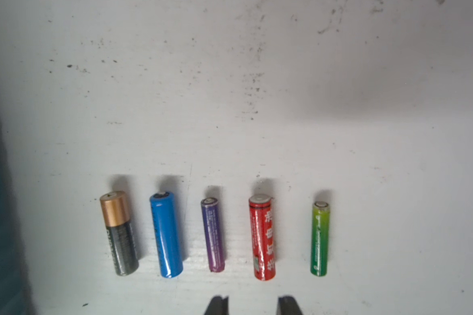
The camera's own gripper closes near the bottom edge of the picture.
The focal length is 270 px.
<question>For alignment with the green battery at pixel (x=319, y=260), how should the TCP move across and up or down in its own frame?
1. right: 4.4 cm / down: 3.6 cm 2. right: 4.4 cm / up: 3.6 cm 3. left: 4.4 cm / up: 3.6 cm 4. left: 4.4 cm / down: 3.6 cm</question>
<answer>1</answer>
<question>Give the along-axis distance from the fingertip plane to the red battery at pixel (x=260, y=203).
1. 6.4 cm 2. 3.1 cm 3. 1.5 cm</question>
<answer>1</answer>
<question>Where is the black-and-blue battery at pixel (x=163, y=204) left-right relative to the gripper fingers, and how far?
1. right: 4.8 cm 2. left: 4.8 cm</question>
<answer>2</answer>
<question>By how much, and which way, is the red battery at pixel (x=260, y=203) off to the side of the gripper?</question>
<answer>right: 0.7 cm</answer>
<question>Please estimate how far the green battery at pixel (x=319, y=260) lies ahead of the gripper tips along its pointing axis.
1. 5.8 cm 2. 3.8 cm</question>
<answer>1</answer>
